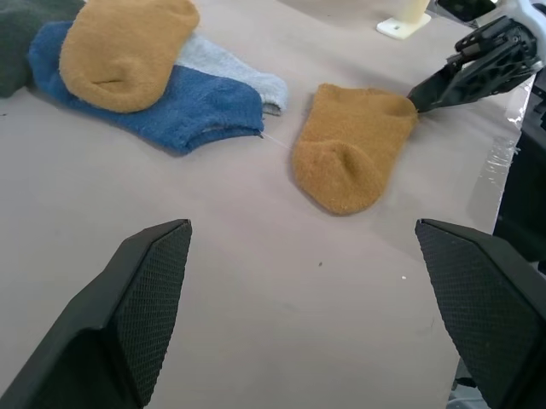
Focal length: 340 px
Of the spot at pixel column 182, row 141 and the spot at pixel column 459, row 292, the one nearer the lens is the spot at pixel column 459, row 292.
Of the spot at pixel column 9, row 348 and the spot at pixel column 40, row 80, the one nearer the lens is the spot at pixel column 9, row 348.
Of the spot at pixel column 275, row 119 and the spot at pixel column 404, row 203, the one nearer the lens is the spot at pixel column 404, row 203.
The camera is separated from the spot at pixel column 487, row 250 by 2.9 inches.
The spot at pixel column 40, row 80 and the spot at pixel column 275, row 119 are 6.6 inches apart.
As the crow flies, the spot at pixel column 459, row 292 to the spot at pixel column 182, row 141 is 7.0 inches.
